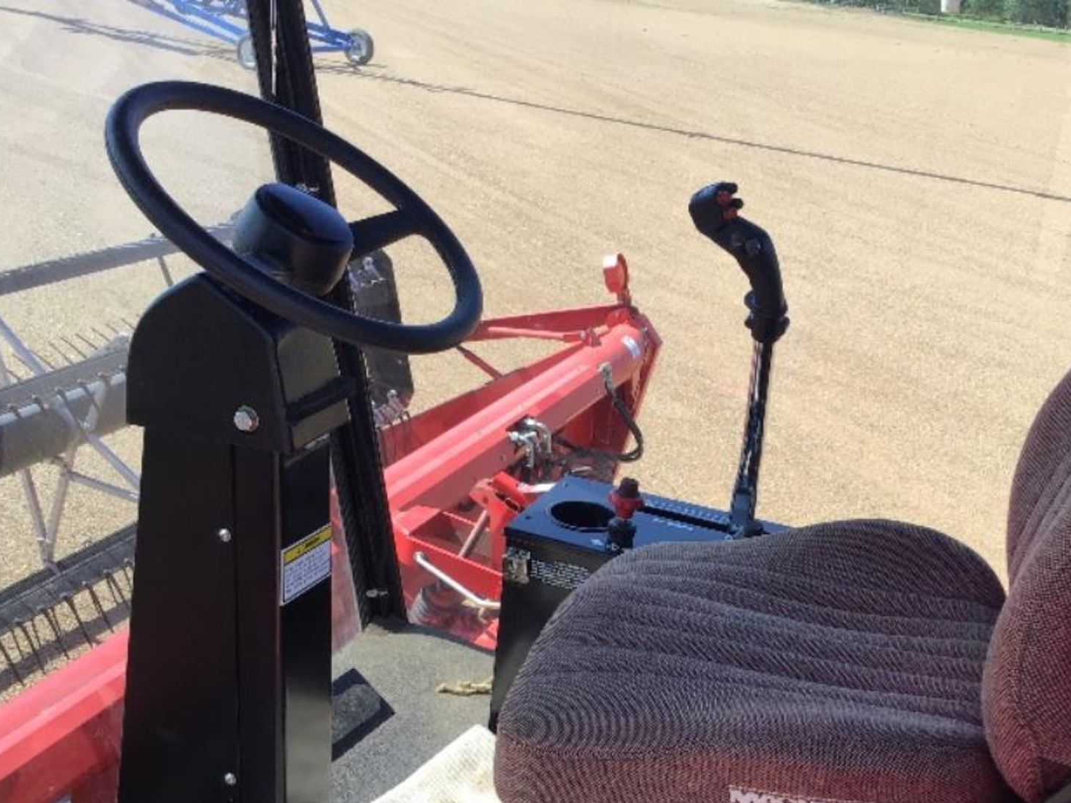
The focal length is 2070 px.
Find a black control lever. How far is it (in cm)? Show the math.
Pixel: (760, 324)
Edges: (732, 182), (760, 532)
Size in pixels = √((760 - 732)² + (532 - 182)²) = 351 px
Physical size ≈ 40.5 cm
Distance from the camera = focal length × physical size / size in pixels = 2070 × 40.5 / 351 = 238.8 cm
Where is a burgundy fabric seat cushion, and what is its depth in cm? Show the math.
Pixel: (769, 705)
Edges: (500, 722), (978, 688)
Size in pixels = √((978 - 500)² + (722 - 688)²) = 479 px
Physical size ≈ 40.9 cm
Distance from the camera = focal length × physical size / size in pixels = 2070 × 40.9 / 479 = 176.7 cm
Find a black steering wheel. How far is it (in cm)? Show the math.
Pixel: (257, 277)
Edges: (109, 112), (476, 323)
Size in pixels = √((476 - 109)² + (323 - 112)²) = 423 px
Physical size ≈ 38.5 cm
Distance from the camera = focal length × physical size / size in pixels = 2070 × 38.5 / 423 = 188.4 cm
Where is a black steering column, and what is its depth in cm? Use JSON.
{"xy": [243, 497], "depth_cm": 200.5}
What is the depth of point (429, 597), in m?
2.77
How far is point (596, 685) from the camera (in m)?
1.79
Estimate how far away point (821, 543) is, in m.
2.06
